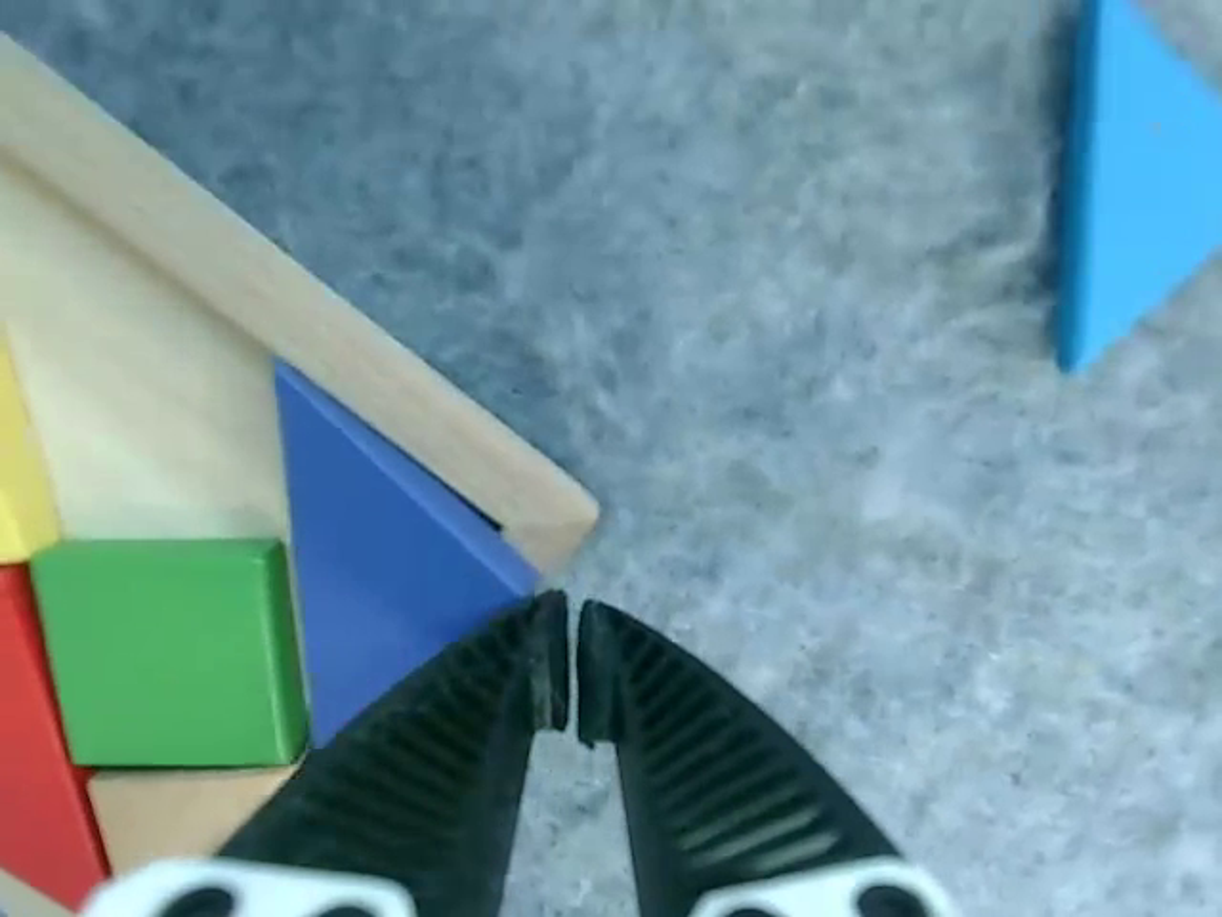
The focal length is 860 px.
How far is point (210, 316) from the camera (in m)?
0.124
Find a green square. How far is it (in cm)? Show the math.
Pixel: (172, 644)
Opposite edges: (47, 655), (296, 652)
Size in the image = √((296 - 47)² + (655 - 652)²) = 249 px
Actual size ≈ 3.7 cm
Distance = focal length × actual size / size in the image = 860 × 3.7 / 249 = 12.8 cm
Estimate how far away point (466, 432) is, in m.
0.122
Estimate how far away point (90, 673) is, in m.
0.131
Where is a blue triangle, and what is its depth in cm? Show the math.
Pixel: (401, 568)
Opposite edges: (293, 555), (498, 536)
Size in the image = √((498 - 293)² + (555 - 536)²) = 206 px
Actual size ≈ 3.0 cm
Distance = focal length × actual size / size in the image = 860 × 3.0 / 206 = 12.5 cm
